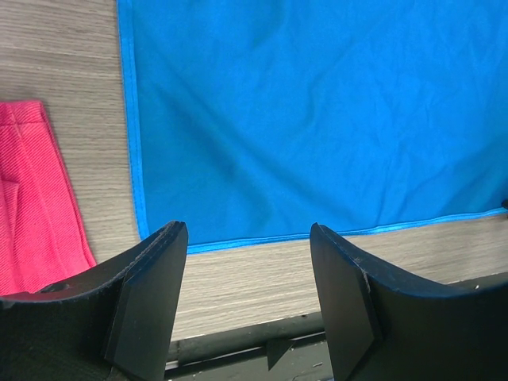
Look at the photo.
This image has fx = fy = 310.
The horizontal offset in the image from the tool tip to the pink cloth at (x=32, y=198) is 14.2 centimeters left.
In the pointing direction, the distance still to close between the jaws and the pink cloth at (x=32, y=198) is 4.6 centimeters.
